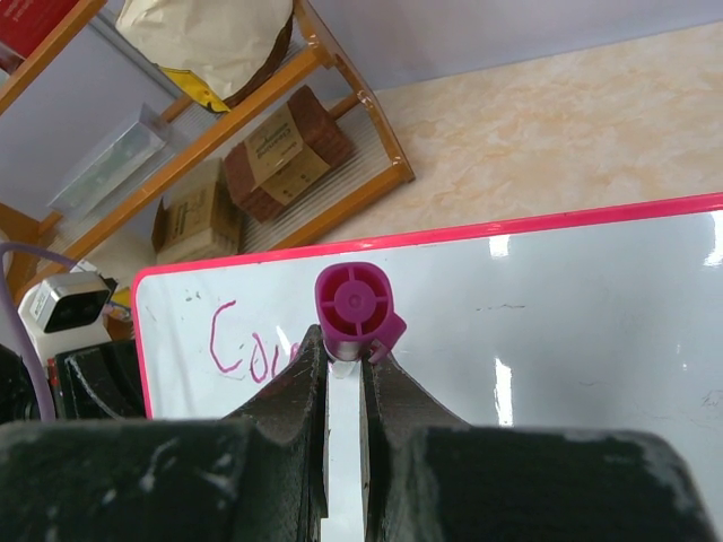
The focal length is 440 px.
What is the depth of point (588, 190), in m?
0.366
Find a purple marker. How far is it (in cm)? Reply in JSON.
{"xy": [359, 322], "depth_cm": 9.4}
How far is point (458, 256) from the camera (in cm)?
18.6
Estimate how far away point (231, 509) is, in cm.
3.1
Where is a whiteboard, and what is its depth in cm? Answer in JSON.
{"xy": [585, 324], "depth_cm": 16.3}
